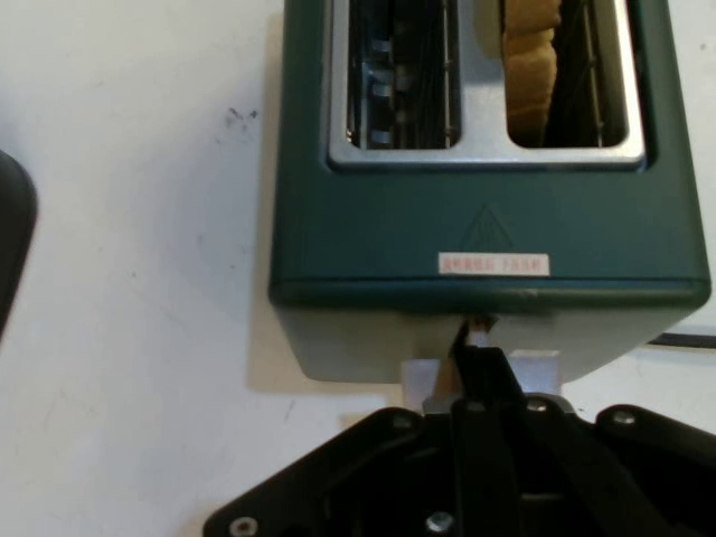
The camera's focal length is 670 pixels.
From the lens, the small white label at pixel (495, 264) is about 19.1 centimeters away.
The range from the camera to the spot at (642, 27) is 21.6 centimeters.
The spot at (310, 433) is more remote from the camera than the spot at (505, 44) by 13.2 centimeters.
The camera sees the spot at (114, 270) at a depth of 36.4 centimeters.
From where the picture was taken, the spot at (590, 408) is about 33.4 centimeters away.
